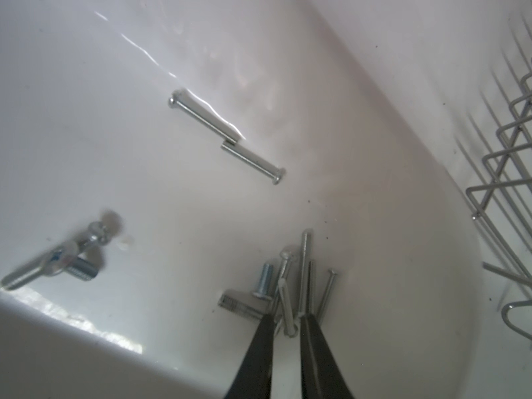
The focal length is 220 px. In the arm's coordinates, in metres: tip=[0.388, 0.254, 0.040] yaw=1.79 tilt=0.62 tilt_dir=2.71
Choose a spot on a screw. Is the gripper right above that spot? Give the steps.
Screw: at (266, 273)
Spot straight below the gripper: (269, 302)
Gap right in the picture ~ -0.002 m
Gap up in the picture ~ 0.015 m
Picture right, in the arm's axes = (cos(yaw), sin(yaw)) = (cos(1.79), sin(1.79)) = (-0.217, 0.976)
Picture up, in the arm's axes = (-sin(yaw), cos(yaw)) = (-0.976, -0.217)
Move = gap right * picture right + gap up * picture up = -0.002 * (-0.217, 0.976) + 0.015 * (-0.976, -0.217) = (-0.014, -0.005) m
Target = tip + move = (0.388, 0.254) + (-0.014, -0.005) = (0.374, 0.249) m
Distance to move = sqrt((-0.014)**2 + (-0.005)**2) = 0.015 m
Lined up (within 0.02 m)? 0.015 < 0.02, so yes
